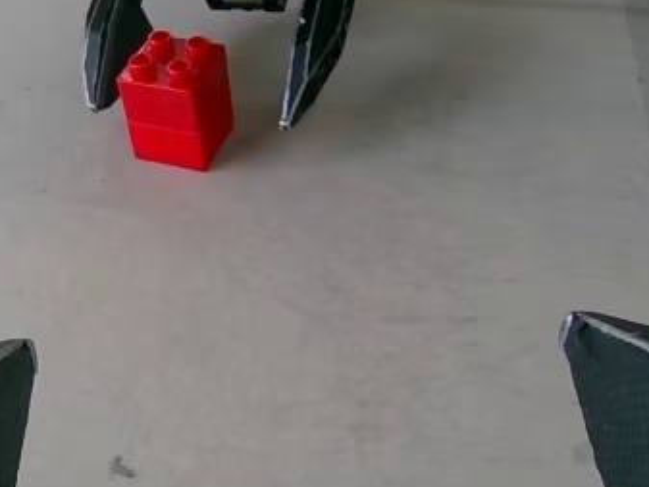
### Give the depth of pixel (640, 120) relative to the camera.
Depth: 30.3 cm.

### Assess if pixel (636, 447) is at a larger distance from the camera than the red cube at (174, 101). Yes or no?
no

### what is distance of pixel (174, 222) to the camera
Close to 27.2 cm.

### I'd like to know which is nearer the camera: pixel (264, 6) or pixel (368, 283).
Pixel (368, 283) is the nearer one.

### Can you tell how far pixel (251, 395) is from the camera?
21.9 cm or so.

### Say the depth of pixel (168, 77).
About 27.7 cm.

